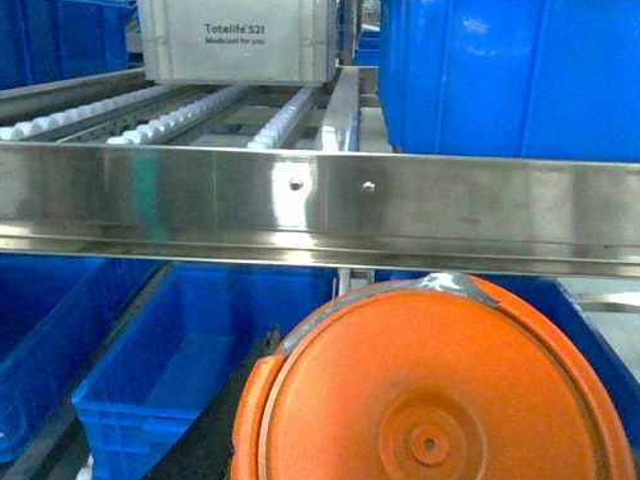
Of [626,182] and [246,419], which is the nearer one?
[246,419]

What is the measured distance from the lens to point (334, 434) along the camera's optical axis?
0.065m

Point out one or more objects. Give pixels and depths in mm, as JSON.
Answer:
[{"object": "round orange plastic cap", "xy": [433, 419], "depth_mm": 64}]

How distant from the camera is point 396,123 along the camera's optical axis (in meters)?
0.411

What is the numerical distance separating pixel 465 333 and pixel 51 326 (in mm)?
968

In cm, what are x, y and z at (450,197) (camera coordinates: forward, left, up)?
(39.2, -10.1, 3.3)

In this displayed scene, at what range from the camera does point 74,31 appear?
101.6 centimetres

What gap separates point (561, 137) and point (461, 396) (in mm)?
370

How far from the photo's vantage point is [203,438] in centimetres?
6.6

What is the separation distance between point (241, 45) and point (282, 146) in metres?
0.516

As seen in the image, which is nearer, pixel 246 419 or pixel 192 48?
pixel 246 419

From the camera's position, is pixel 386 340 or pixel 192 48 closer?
pixel 386 340

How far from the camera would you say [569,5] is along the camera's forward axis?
0.342m

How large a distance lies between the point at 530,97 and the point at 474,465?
35.7cm

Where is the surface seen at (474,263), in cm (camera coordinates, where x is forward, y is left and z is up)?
(41.8, -12.7, -2.0)

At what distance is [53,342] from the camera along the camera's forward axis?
902 mm

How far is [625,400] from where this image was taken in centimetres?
76.5

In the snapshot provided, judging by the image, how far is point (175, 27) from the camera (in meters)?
0.990
